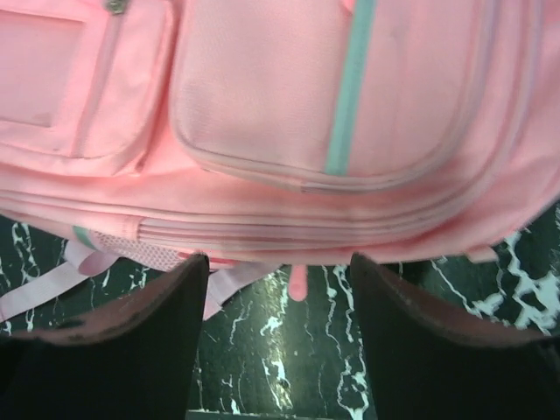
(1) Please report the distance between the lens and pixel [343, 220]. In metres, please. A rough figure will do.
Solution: 0.17 m
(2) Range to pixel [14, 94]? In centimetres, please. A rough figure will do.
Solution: 19 cm
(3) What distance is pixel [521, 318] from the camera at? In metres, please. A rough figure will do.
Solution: 0.23 m
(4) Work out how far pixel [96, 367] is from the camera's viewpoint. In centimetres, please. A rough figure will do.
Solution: 6 cm
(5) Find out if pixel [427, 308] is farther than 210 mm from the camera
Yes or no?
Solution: no
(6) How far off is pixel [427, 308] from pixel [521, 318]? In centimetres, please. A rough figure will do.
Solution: 20 cm
